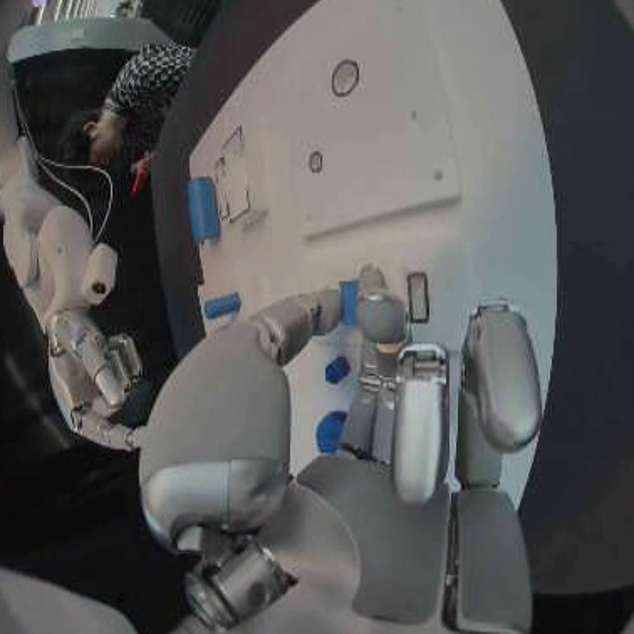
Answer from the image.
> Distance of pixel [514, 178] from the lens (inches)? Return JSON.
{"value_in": 3.2}
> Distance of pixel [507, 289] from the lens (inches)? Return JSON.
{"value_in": 3.7}
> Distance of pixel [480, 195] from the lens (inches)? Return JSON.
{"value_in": 3.7}
